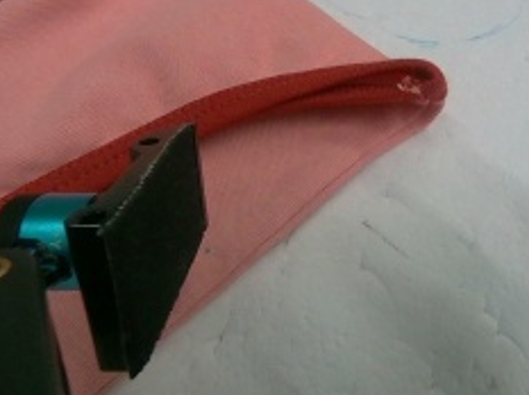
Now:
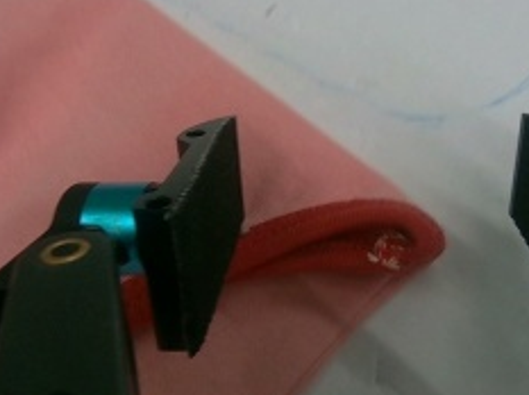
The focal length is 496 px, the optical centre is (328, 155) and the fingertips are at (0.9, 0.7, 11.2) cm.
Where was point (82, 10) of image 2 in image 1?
out of view
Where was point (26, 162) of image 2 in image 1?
[112, 24]
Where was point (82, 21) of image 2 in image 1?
out of view
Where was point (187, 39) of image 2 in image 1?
out of view
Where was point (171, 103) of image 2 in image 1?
[231, 4]
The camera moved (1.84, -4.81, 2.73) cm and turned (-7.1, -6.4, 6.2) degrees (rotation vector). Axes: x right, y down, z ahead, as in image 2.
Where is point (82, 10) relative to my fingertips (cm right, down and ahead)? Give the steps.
In image 1: out of view, so can't triangulate
Estimated depth ~ 12.1 cm
Right of the camera = (x - centre x) * depth / focal length = (82 - 328) * 12.1 / 496 = -6.0 cm
Down from the camera = (y - centre y) * depth / focal length = (10 - 155) * 12.1 / 496 = -3.5 cm
From the fingertips = (right, down, depth) - fingertips = (-6.0, -3.5, 12.1) - (0.9, 0.7, 11.2) = (-6.9, -4.2, 0.9) cm
Between the fingers? no
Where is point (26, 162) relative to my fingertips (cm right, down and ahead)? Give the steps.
In image 1: (112, 24)
Lens distortion: small
Without the rotation = (112, 24) rotated by (7.1, 6.4, -6.2) degrees = (152, -15)
Disparity in y = -15 - 162 = -177 px
Pixels from centre = -15 - 155 = -170 px
Depth = (focal length * move down - pixels from centre * move ahead) / disparity = (496 * (-4.81) - (-170) * 2.73) / (-177) = (-2385.76 - (-464.1)) / (-177) = -1921.66 / (-177) = 10.9 cm
Right of the camera = (x - centre x) * depth / focal length = (26 - 328) * 10.9 / 496 = -6.6 cm
Down from the camera = (y - centre y) * depth / focal length = (162 - 155) * 10.9 / 496 = 0.2 cm
From the fingertips = (right, down, depth) - fingertips = (-6.6, 0.2, 10.9) - (0.9, 0.7, 11.2) = (-7.5, -0.5, -0.3) cm
Between the fingers? no
